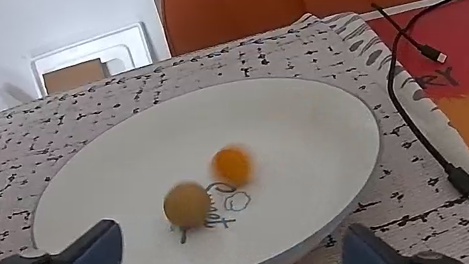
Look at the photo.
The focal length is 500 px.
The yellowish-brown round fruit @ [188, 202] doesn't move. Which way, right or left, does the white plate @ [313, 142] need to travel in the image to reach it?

left

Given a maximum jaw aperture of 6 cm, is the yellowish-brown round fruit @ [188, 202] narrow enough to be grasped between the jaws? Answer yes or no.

yes

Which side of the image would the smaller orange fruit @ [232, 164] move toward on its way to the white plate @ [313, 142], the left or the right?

right

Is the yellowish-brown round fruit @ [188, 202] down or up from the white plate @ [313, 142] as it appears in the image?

down

